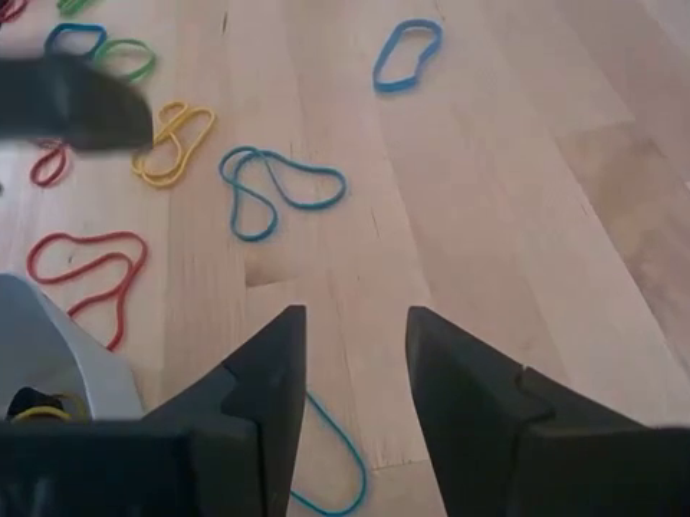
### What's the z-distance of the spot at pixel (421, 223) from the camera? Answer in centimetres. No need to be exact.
26

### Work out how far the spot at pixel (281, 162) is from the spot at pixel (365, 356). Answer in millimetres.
138

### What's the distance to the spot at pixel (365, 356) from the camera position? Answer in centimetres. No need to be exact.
22

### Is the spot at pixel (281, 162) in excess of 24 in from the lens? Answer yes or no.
No.

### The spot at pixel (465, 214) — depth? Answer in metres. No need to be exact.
0.26

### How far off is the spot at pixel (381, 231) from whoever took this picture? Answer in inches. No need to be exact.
10

